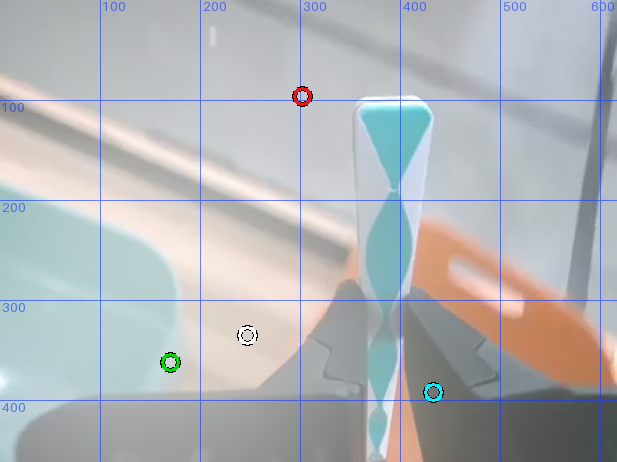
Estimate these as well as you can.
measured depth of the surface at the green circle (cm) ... 24.4
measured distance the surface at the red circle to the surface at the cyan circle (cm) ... 147.8
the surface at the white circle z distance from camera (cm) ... 35.2
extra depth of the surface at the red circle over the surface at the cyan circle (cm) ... 139.1
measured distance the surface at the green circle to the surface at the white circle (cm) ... 11.2
